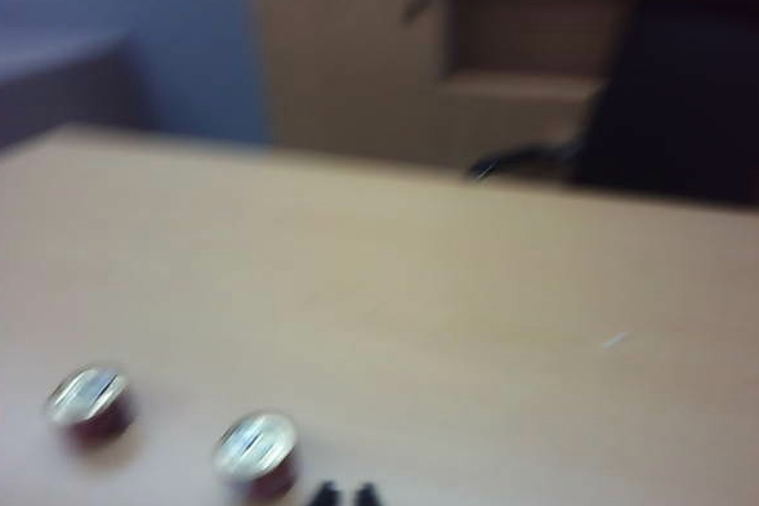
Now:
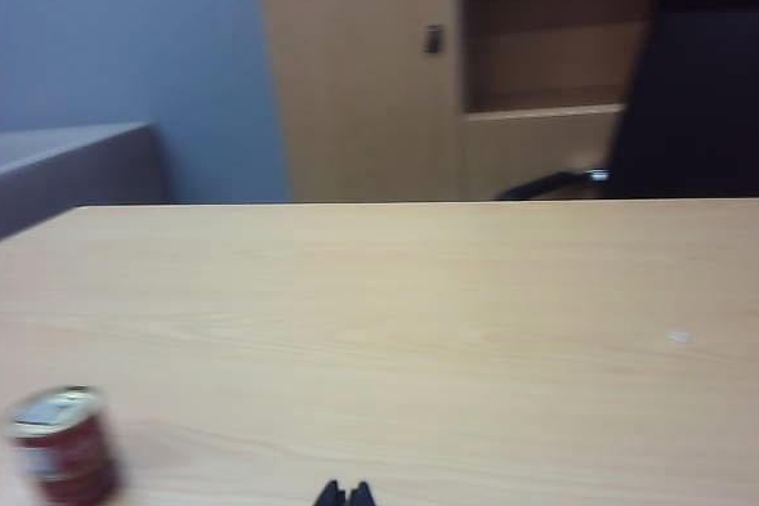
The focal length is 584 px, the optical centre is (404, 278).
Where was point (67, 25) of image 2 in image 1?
out of view
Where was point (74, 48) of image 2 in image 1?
out of view
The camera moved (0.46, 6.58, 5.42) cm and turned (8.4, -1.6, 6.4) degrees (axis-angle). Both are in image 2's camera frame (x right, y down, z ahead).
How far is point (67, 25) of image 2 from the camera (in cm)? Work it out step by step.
Match in image 1: out of view, so can't triangulate
Depth: about 212.4 cm
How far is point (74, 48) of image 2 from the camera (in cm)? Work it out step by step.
Match in image 1: out of view, so can't triangulate
Depth: about 215.4 cm
